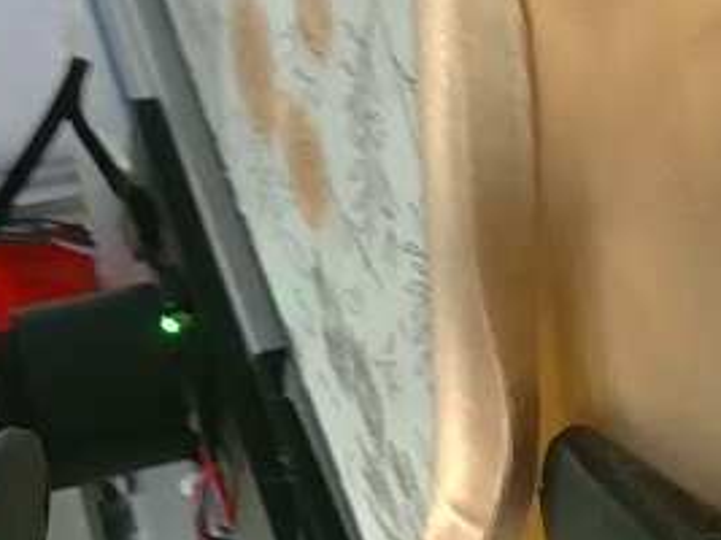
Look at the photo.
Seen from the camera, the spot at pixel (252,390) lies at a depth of 35 centimetres.
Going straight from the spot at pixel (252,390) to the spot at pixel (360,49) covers 16 centimetres.
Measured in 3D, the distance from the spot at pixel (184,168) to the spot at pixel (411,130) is 21 centimetres.
